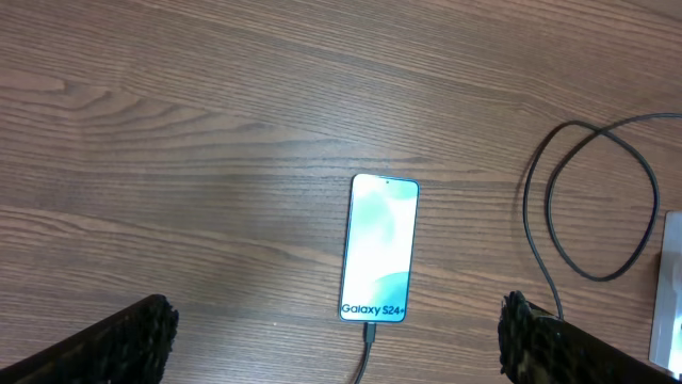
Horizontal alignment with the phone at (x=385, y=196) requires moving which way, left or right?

Right, as far as I can tell.

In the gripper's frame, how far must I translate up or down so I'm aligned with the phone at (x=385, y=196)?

Move 98 millimetres down.

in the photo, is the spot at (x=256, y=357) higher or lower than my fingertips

In the photo, the spot at (x=256, y=357) appears lower than the fingertips.

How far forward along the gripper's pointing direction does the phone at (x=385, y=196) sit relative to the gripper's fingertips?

Roughly 266 millimetres.

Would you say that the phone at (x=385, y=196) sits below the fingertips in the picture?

No.

